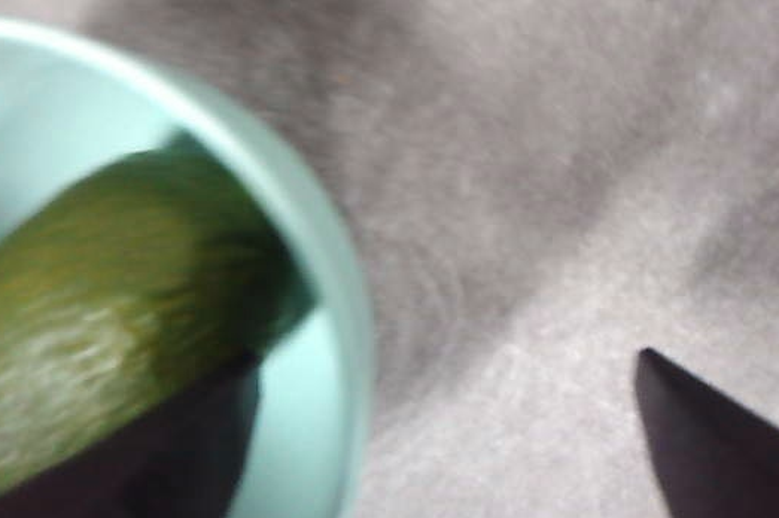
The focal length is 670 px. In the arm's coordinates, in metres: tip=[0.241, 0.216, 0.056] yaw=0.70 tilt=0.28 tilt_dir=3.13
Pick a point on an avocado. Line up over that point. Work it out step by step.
Avocado: at (151, 273)
Going straight down, the gripper lands at: (478, 315)
Error right in the picture ≈ -0.042 m
Error up in the picture ≈ 0.023 m
Picture right, in the arm's axes = (cos(yaw), sin(yaw)) = (cos(0.70), sin(0.70)) = (0.765, 0.644)
Picture up, in the arm's axes = (-sin(yaw), cos(yaw)) = (-0.644, 0.765)
Move = error right * picture right + error up * picture up = -0.042 * (0.765, 0.644) + 0.023 * (-0.644, 0.765) = (-0.047, -0.009) m
Goal = tip + move = (0.241, 0.216) + (-0.047, -0.009) = (0.194, 0.207) m
Distance to move = sqrt((-0.047)^2 + (-0.009)^2) = 0.048 m
Lined up before moving (within 0.02 m)? 0.048 >= 0.02, so no
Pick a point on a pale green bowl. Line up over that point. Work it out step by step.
Pale green bowl: at (54, 101)
Going straight down, the gripper lands at: (478, 315)
Error right in the picture ≈ -0.076 m
Error up in the picture ≈ 0.048 m
Picture right, in the arm's axes = (cos(yaw), sin(yaw)) = (cos(0.70), sin(0.70)) = (0.765, 0.644)
Picture up, in the arm's axes = (-sin(yaw), cos(yaw)) = (-0.644, 0.765)
Move = error right * picture right + error up * picture up = -0.076 * (0.765, 0.644) + 0.048 * (-0.644, 0.765) = (-0.089, -0.012) m
Goal = tip + move = (0.241, 0.216) + (-0.089, -0.012) = (0.152, 0.204) m
Distance to move = sqrt((-0.089)^2 + (-0.012)^2) = 0.090 m
Lined up before moving (within 0.02 m)? 0.090 >= 0.02, so no
